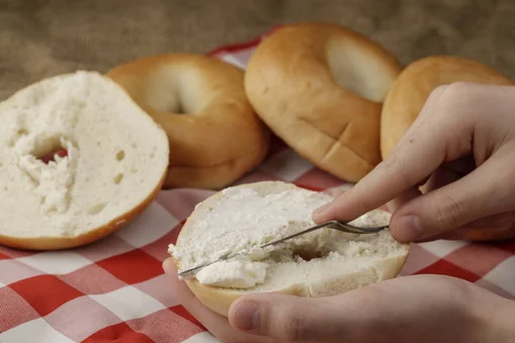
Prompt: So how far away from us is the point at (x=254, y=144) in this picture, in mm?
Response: ~594 mm

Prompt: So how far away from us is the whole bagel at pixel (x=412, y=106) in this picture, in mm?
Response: ~563 mm

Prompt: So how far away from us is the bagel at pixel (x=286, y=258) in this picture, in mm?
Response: ~449 mm

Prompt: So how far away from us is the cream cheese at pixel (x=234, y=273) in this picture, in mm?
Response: ~425 mm

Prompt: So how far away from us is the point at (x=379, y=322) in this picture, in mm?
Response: ~413 mm

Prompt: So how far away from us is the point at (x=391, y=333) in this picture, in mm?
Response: ~416 mm

